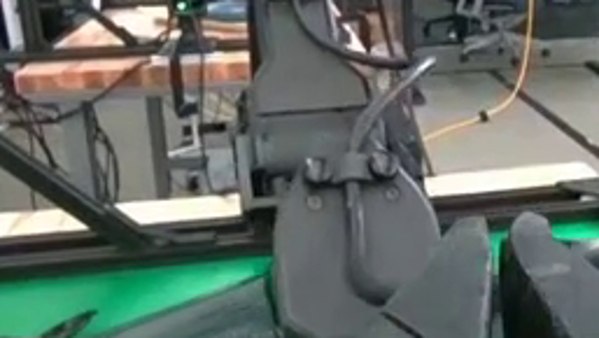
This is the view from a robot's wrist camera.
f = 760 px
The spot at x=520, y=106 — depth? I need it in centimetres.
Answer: 378
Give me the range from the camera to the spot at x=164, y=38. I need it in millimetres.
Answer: 1748
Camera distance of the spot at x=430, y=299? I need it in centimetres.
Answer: 8
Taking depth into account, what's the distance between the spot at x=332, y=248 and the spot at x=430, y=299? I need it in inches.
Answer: 8
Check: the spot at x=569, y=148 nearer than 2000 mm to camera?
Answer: no
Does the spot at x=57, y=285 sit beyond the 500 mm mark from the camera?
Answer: yes
